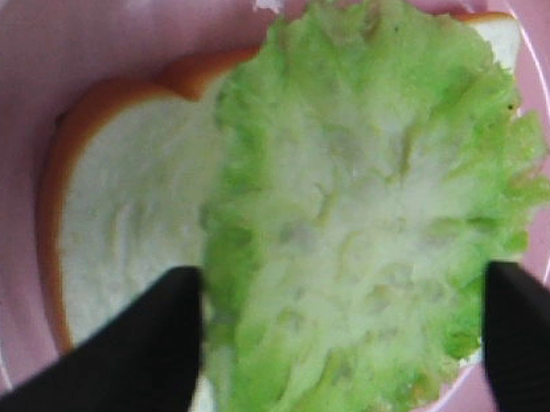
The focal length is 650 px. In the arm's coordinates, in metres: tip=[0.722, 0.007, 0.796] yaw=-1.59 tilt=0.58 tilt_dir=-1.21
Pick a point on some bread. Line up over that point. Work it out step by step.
Bread: at (119, 222)
Going straight down, the gripper lands at: (260, 256)
Gap right in the picture ≈ -0.029 m
Gap up in the picture ≈ 0.010 m
Picture right, in the arm's axes = (cos(yaw), sin(yaw)) = (cos(-1.59), sin(-1.59)) = (-0.019, -1.000)
Picture up, in the arm's axes = (-sin(yaw), cos(yaw)) = (1.000, -0.019)
Move = gap right × picture right + gap up × picture up = -0.029 × (-0.019, -1.000) + 0.010 × (1.000, -0.019) = (0.011, 0.029) m
Goal = tip + move = (0.722, 0.007) + (0.011, 0.029) = (0.733, 0.036) m
Distance to move = √(0.011² + 0.029²) = 0.031 m
Lined up already (within 0.02 m)? 0.031 ≥ 0.02, so no
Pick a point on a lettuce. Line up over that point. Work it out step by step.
Lettuce: at (369, 234)
Going straight down, the gripper lands at: (260, 256)
Gap right in the picture ≈ 0.030 m
Gap up in the picture ≈ 0.001 m
Picture right, in the arm's axes = (cos(yaw), sin(yaw)) = (cos(-1.59), sin(-1.59)) = (-0.019, -1.000)
Picture up, in the arm's axes = (-sin(yaw), cos(yaw)) = (1.000, -0.019)
Move = gap right × picture right + gap up × picture up = 0.030 × (-0.019, -1.000) + 0.001 × (1.000, -0.019) = (0.000, -0.030) m
Goal = tip + move = (0.722, 0.007) + (0.000, -0.030) = (0.722, -0.023) m
Distance to move = √(0.000² + (-0.030)²) = 0.030 m
Lined up already (within 0.02 m)? 0.030 ≥ 0.02, so no
